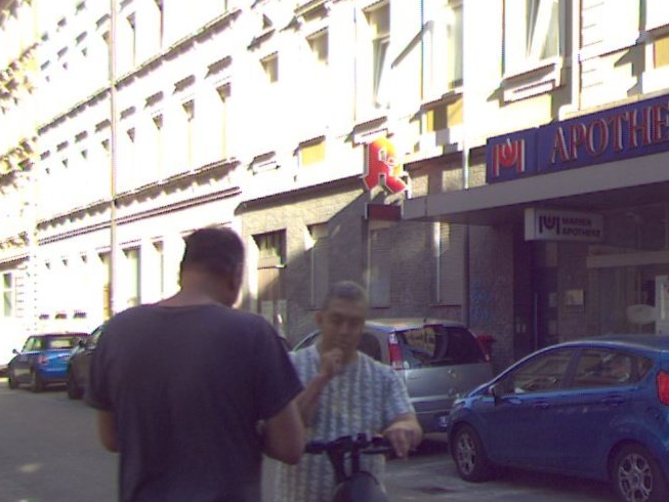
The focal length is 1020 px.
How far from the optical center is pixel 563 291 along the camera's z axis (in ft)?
48.3

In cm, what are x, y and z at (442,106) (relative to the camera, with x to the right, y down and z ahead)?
(191, -241, 1774)

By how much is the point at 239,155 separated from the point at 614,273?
42.9 ft

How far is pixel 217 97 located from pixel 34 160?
1815 centimetres

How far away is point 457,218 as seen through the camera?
16090 mm

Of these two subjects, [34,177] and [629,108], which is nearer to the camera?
[629,108]

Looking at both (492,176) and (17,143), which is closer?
(492,176)

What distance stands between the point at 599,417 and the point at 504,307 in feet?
24.1

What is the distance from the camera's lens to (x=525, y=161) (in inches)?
520

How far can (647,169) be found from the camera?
437 inches

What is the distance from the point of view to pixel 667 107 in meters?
11.0

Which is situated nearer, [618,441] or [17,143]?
[618,441]

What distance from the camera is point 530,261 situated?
16.0 m

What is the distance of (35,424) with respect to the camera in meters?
16.9

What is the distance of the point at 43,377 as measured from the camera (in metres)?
25.7

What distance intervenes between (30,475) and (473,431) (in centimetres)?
469

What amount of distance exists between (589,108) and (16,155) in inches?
1455

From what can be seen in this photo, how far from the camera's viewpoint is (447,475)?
10517 millimetres

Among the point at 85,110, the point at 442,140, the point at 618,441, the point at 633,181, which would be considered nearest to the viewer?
the point at 618,441

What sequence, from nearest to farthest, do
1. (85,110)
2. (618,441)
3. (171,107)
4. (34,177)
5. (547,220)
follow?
(618,441) < (547,220) < (171,107) < (85,110) < (34,177)

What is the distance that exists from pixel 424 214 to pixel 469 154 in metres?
1.87

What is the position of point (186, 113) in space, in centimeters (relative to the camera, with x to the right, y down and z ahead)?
(-380, -357, 2923)

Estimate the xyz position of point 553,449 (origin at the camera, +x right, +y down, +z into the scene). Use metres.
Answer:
(2.04, 1.78, 9.21)
